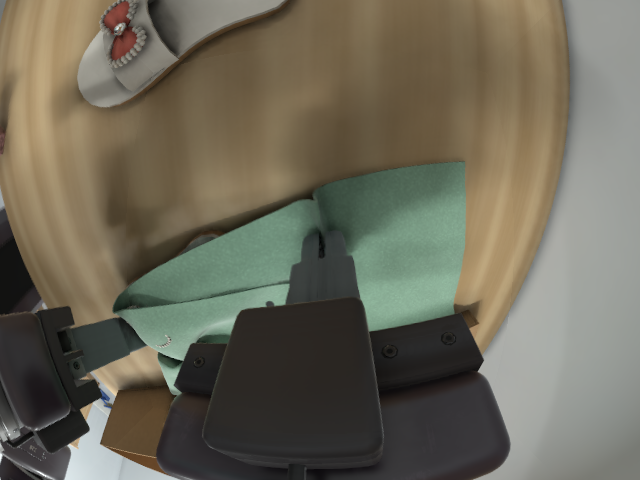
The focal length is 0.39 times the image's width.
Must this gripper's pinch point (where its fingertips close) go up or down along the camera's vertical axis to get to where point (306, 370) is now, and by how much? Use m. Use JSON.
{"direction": "down", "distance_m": 0.016}

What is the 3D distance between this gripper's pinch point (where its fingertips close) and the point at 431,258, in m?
0.086

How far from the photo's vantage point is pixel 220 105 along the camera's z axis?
11.6 centimetres

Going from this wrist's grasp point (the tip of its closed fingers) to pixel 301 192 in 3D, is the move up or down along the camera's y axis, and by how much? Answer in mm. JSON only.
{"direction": "up", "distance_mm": 36}

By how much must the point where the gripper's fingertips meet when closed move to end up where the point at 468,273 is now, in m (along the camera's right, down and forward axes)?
(0.132, 0.024, 0.038)

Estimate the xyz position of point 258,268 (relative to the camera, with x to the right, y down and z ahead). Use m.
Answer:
(-0.038, 0.018, 0.151)

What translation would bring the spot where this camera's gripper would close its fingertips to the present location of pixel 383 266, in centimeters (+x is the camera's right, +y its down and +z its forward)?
(4.3, 1.2, 1.9)

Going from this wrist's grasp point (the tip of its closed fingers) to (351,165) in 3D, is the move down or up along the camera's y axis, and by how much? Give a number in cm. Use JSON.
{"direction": "up", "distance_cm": 5.1}

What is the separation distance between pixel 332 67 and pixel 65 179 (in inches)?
8.13

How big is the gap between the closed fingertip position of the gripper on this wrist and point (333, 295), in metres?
0.060

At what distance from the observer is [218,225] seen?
149mm

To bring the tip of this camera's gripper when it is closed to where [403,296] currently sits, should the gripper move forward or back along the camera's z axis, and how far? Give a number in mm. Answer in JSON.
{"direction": "forward", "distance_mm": 37}

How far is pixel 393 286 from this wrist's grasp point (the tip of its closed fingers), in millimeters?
69

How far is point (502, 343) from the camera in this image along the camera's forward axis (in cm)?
25.1

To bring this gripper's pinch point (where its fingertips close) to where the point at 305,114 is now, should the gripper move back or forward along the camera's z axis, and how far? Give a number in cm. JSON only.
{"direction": "back", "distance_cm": 3.3}

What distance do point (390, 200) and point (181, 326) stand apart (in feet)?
0.536

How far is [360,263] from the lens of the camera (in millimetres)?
174

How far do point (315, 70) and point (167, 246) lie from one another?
0.482 ft

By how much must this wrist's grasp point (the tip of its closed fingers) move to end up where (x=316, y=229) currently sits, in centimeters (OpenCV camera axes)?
(-0.6, -1.3, -0.7)

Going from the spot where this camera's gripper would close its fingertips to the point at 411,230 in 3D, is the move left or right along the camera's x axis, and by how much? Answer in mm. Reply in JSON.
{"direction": "right", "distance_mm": 61}
